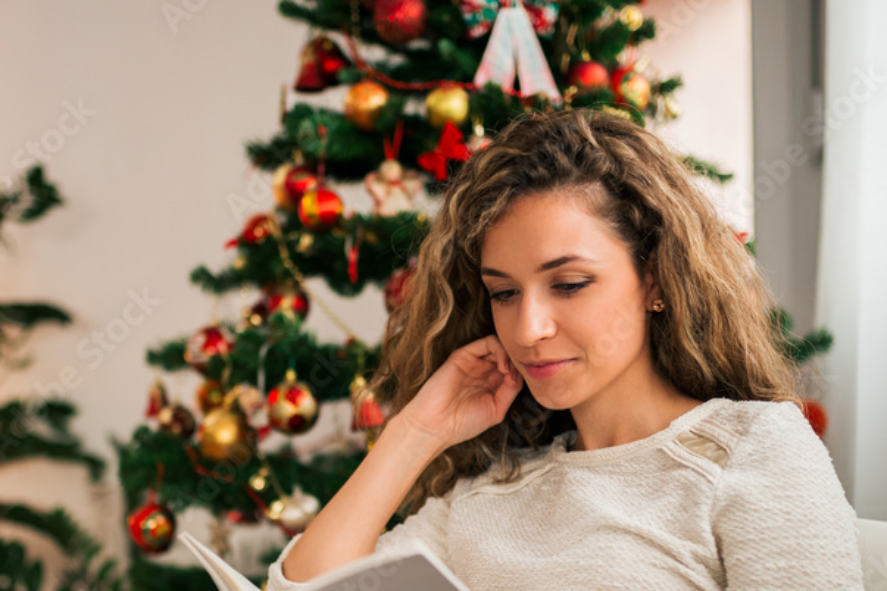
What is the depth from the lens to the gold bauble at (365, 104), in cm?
150.2
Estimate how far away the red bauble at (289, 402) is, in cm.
156.0
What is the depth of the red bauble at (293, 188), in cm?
157.7
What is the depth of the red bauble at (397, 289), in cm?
153.9
